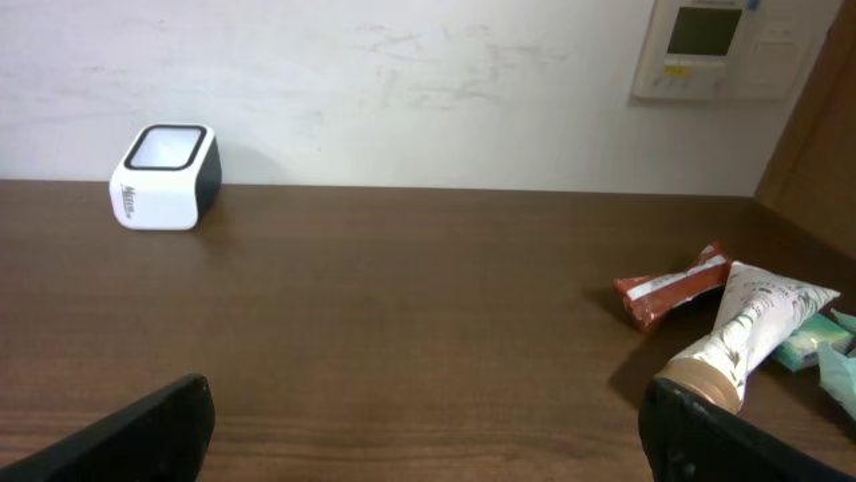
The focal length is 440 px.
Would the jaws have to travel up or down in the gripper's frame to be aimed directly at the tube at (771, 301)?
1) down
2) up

1) down

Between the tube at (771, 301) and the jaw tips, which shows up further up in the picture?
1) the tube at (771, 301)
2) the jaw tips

1) the tube at (771, 301)

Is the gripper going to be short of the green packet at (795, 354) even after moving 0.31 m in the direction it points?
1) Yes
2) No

2) No

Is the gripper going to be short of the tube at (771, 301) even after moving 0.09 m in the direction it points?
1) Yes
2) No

1) Yes

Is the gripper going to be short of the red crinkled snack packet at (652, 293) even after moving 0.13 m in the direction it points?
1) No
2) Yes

2) Yes

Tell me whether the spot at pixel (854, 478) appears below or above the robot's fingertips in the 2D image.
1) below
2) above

1) below

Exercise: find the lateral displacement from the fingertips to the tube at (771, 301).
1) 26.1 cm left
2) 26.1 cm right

2) 26.1 cm right

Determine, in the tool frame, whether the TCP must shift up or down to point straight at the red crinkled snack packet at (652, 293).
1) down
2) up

1) down

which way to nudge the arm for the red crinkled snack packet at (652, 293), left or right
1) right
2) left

1) right

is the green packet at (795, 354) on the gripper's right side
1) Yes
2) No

1) Yes

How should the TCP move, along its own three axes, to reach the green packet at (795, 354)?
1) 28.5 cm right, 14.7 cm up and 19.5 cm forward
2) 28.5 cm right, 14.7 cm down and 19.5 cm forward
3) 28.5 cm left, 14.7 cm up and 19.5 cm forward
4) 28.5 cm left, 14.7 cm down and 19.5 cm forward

2) 28.5 cm right, 14.7 cm down and 19.5 cm forward

